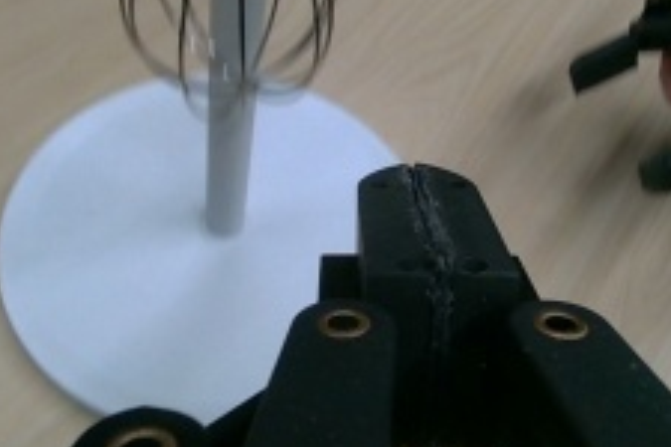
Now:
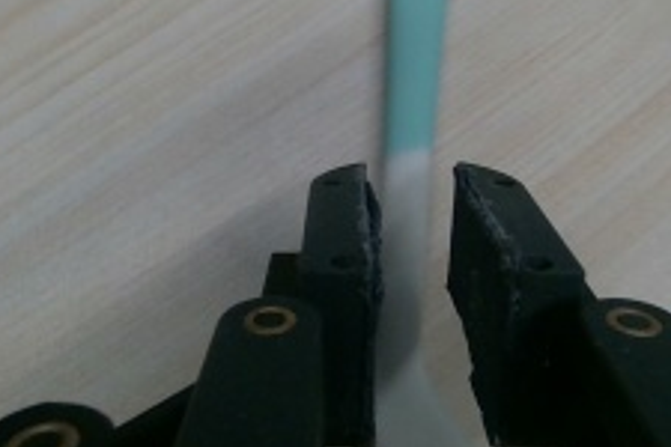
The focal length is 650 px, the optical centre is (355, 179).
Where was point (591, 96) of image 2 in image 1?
out of view
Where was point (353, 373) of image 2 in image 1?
on the gripper
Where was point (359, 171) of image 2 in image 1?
on the gripper
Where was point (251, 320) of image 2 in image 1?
on the gripper
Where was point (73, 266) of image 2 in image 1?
out of view
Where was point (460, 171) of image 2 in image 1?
on the gripper
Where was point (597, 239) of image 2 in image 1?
out of view
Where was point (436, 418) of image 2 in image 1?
out of view
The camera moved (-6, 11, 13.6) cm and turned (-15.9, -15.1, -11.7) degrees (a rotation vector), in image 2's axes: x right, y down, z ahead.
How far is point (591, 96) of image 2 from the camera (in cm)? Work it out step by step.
Match in image 1: out of view, so can't triangulate
Estimated depth ~ 14.0 cm
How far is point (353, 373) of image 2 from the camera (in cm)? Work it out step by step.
Match in image 1: it moves with the camera, so can't triangulate
Estimated depth ~ 7.8 cm
